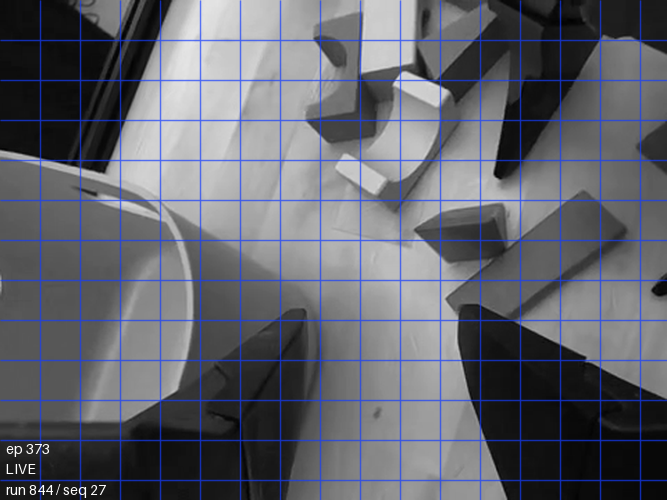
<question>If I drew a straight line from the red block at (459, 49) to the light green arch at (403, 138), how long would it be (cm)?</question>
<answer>That's roughly 5 cm.</answer>
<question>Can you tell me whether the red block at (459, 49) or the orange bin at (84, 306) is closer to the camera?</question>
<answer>the red block</answer>
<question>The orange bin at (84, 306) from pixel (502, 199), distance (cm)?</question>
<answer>Close to 26 cm.</answer>
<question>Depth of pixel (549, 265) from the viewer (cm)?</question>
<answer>It's roughly 19 cm from the lens.</answer>
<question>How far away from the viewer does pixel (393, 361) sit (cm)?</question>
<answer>Somewhere near 22 cm.</answer>
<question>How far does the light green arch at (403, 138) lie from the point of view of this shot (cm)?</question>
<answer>I'd estimate 23 cm.</answer>
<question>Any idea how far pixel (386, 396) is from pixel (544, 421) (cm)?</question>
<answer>They're about 16 cm apart.</answer>
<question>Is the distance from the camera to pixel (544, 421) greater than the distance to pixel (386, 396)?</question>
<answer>no</answer>
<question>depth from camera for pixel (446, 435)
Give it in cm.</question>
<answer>The depth is 20 cm.</answer>
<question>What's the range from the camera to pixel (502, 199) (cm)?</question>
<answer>That's 22 cm.</answer>
